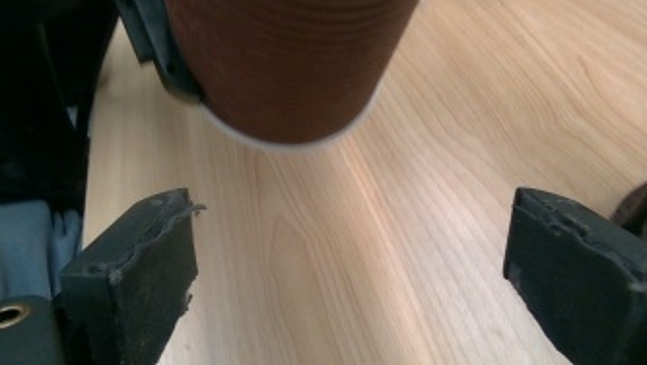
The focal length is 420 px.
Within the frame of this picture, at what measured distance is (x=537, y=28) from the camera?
314 mm

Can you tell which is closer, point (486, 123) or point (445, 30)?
point (486, 123)

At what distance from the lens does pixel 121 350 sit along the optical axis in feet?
0.212

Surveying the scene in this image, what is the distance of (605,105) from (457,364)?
0.605 ft

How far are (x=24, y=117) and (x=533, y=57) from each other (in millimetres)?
396

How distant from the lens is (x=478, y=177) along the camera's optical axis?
24.3 centimetres

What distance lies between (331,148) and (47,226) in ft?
0.663

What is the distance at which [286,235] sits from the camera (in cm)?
24.2

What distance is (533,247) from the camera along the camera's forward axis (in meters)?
0.086

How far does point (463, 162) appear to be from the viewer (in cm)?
25.1

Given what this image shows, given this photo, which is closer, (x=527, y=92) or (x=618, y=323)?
(x=618, y=323)

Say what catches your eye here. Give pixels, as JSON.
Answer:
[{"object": "cup", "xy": [288, 45]}]

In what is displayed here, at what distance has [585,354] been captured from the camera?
7.2 centimetres

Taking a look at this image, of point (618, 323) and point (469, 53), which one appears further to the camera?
point (469, 53)

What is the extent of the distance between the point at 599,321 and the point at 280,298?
0.169 metres

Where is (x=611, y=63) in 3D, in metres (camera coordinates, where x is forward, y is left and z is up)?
(0.279, -0.188, 0.078)

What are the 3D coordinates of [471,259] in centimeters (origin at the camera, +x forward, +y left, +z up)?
(21.4, -7.5, -3.9)

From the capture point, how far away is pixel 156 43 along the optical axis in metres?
0.134
